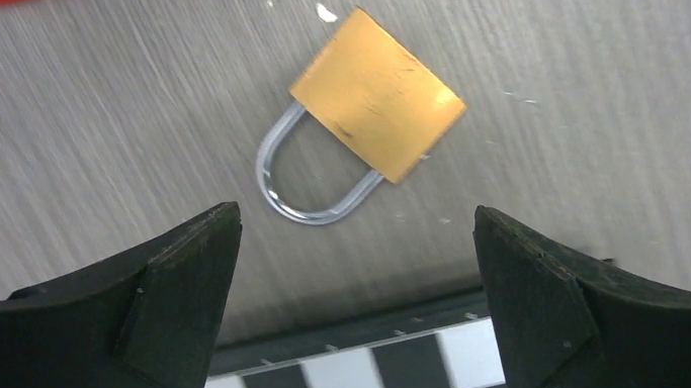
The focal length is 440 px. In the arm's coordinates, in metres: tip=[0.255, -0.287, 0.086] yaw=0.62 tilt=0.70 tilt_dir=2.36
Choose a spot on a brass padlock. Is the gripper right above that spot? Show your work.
Brass padlock: pixel (374, 96)
Going straight down, the gripper lands at: (375, 173)
Error right in the picture ≈ 0.001 m
Error up in the picture ≈ 0.037 m
Picture right, in the arm's axes = (cos(yaw), sin(yaw)) = (cos(0.62), sin(0.62)) = (0.814, 0.581)
Picture up, in the arm's axes = (-sin(yaw), cos(yaw)) = (-0.581, 0.814)
Move = error right * picture right + error up * picture up = 0.001 * (0.814, 0.581) + 0.037 * (-0.581, 0.814) = (-0.021, 0.031) m
New position = tip + move = (0.255, -0.287) + (-0.021, 0.031) = (0.234, -0.256) m
Length of the move = sqrt((-0.021)^2 + 0.031^2) = 0.037 m
Lined up (within 0.02 m)? 0.037 >= 0.02, so no
